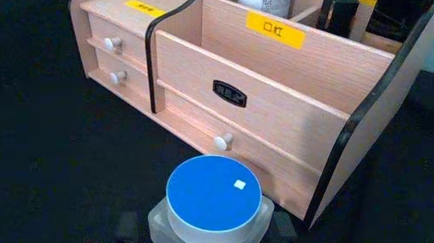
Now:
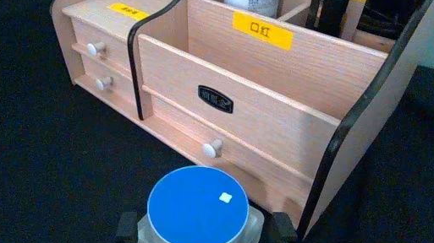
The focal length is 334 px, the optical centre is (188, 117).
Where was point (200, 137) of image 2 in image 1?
[211, 131]
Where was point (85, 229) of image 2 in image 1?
[100, 213]
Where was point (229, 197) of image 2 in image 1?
[243, 184]
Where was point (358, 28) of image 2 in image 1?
[367, 30]
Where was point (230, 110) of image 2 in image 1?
[243, 105]
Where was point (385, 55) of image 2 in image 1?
[392, 56]
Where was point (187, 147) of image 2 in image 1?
[198, 140]
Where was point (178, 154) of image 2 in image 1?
[190, 147]
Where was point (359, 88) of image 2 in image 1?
[367, 86]
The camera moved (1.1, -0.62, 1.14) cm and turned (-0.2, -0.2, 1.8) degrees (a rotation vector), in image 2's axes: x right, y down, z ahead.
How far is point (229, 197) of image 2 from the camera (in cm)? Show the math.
Same point in image 1: (243, 184)
Lens distortion: small
With the camera's turn undone = (243, 184) rotated by (0.2, 0.2, -1.8) degrees = (246, 181)
Shift in x = 246 - 229 = 17 px
Pixels from centre = 246 - 188 = 58 px
Depth = (focal length * move right - pixels from centre * move ahead) / shift = (334 * 1.1 - 58 * 1.14) / 17 = (367.4 - 66.12) / 17 = 301.28 / 17 = 17.7 cm
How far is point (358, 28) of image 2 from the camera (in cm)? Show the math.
Same point in image 1: (367, 30)
Lens distortion: small
With the camera's turn undone = (367, 30) rotated by (0.2, 0.2, -1.8) degrees = (366, 23)
Shift in x = 366 - 358 = 8 px, too small to triangulate
Depth ~ 21.3 cm
